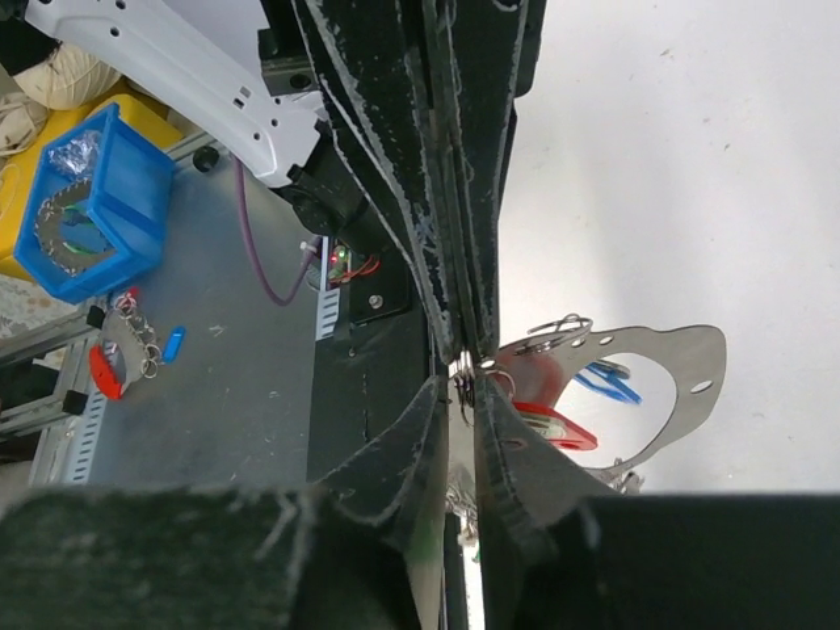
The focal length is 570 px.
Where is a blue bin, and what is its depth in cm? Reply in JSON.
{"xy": [134, 169], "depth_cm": 78.2}
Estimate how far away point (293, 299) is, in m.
0.63
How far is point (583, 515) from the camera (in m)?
0.03
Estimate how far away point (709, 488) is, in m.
0.38
